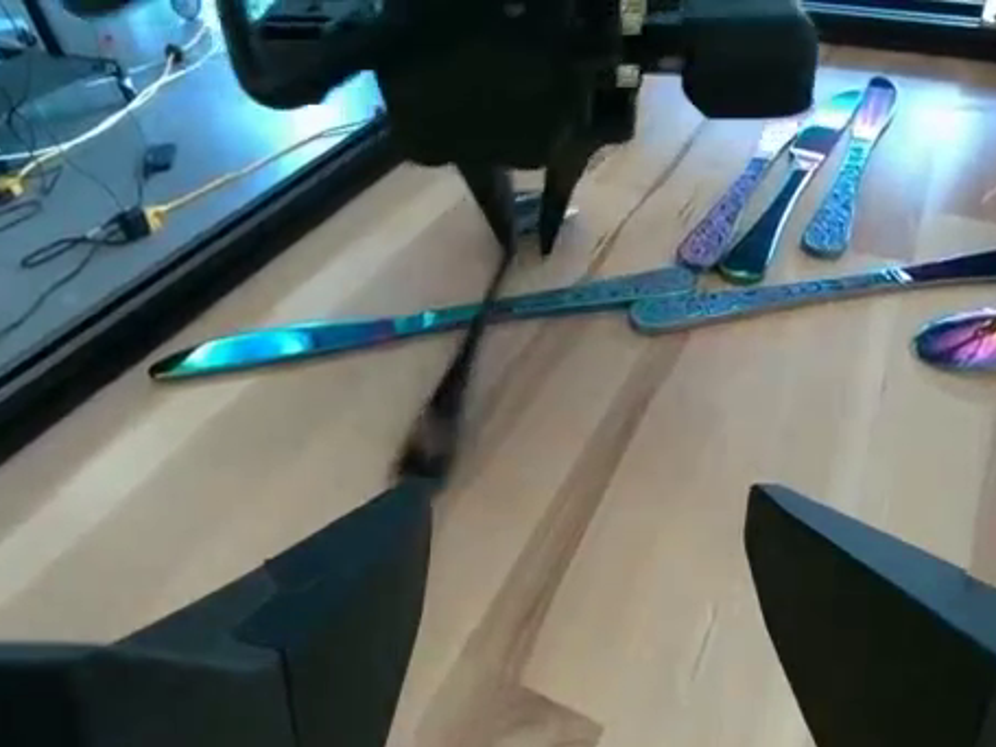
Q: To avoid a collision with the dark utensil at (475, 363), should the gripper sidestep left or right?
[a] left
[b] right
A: [b]
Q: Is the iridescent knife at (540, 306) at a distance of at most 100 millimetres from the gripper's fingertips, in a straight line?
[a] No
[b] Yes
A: [a]
